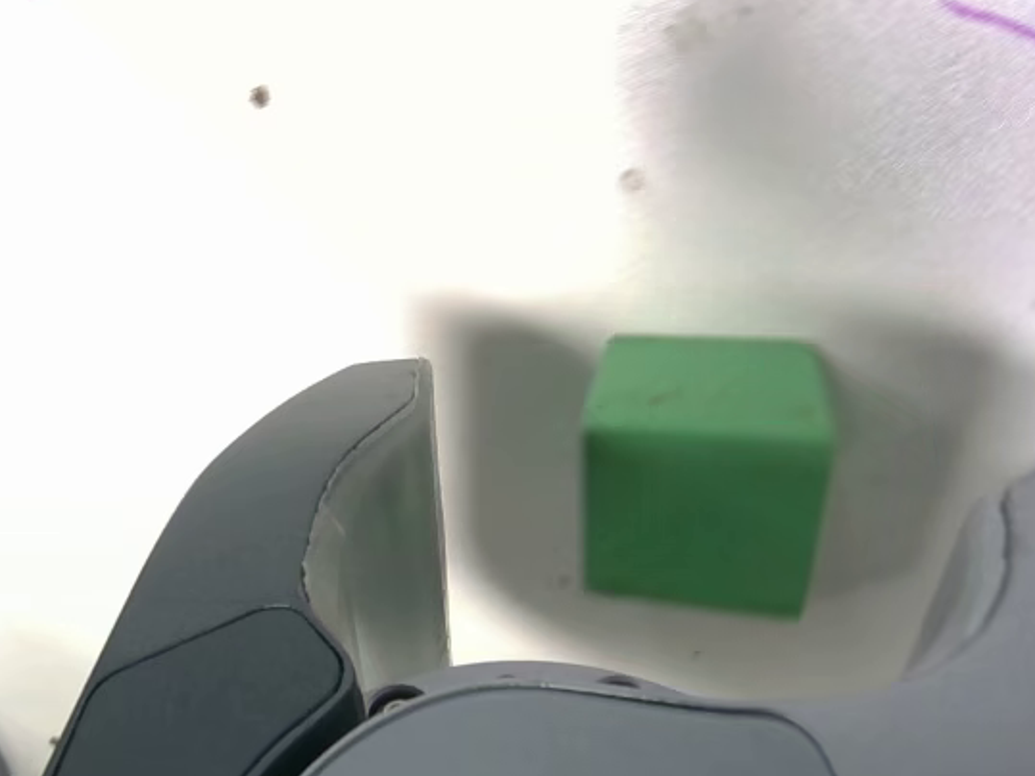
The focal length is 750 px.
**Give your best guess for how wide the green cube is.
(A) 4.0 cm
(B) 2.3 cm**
A

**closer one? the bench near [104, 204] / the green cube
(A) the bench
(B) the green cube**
B

